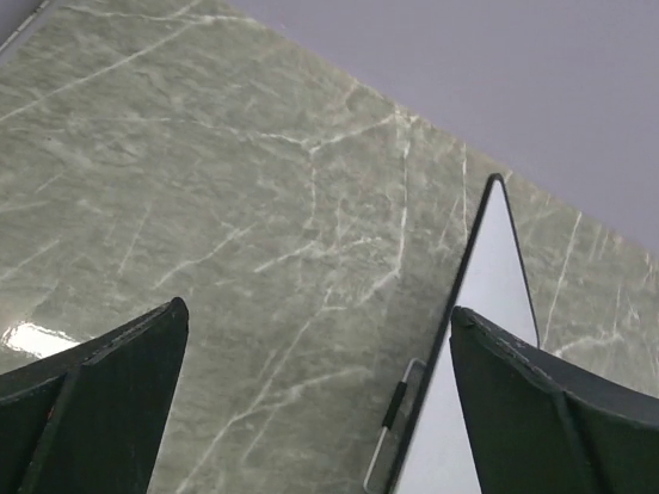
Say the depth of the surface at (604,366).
65.3 centimeters
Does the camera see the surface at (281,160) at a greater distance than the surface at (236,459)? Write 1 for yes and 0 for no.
1
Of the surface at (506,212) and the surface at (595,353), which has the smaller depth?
the surface at (506,212)
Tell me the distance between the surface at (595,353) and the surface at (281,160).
51.3 centimeters
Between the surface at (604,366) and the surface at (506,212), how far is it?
38.9 centimeters
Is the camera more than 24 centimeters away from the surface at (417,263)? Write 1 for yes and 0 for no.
1
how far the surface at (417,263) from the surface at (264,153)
22.9 centimeters
